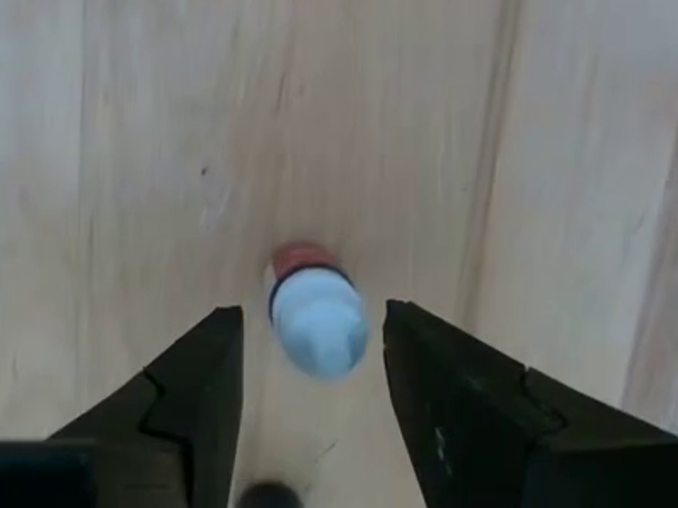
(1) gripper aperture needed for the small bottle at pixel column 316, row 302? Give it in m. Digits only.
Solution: 0.018
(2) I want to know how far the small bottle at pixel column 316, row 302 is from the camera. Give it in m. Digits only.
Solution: 0.103
